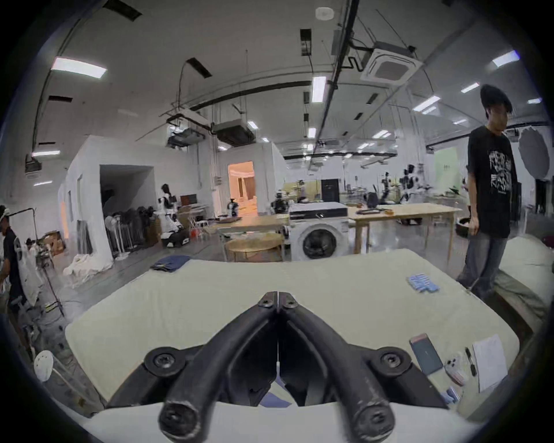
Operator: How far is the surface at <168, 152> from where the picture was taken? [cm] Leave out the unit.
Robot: 454
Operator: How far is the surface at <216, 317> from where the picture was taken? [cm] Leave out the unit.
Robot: 59
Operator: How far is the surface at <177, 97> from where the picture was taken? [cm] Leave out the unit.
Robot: 434
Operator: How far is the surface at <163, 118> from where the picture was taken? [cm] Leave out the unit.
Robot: 532
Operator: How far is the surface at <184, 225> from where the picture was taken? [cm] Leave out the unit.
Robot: 445
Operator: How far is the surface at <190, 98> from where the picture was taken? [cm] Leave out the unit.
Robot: 457
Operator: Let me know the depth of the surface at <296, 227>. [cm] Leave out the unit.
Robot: 157
